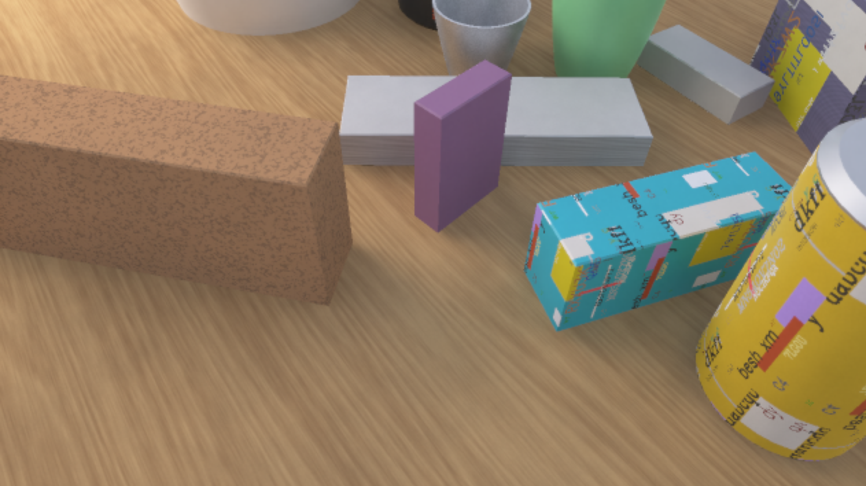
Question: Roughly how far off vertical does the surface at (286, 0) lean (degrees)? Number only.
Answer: 12

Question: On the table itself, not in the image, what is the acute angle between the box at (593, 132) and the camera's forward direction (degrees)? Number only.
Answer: 88

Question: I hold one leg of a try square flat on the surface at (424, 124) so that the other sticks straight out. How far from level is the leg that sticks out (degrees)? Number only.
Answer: 0

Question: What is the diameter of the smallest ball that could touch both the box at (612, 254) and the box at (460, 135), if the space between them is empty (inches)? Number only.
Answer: 2

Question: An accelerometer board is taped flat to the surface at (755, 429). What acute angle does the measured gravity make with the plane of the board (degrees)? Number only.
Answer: 0

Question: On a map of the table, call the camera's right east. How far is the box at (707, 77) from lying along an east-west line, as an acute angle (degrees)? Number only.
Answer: 57

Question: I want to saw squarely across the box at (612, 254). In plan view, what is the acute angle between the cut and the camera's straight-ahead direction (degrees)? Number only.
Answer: 18

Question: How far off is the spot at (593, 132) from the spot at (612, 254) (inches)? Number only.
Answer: 4

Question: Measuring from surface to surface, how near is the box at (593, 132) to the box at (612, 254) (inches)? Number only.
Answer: 2

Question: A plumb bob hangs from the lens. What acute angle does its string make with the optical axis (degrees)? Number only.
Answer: 40

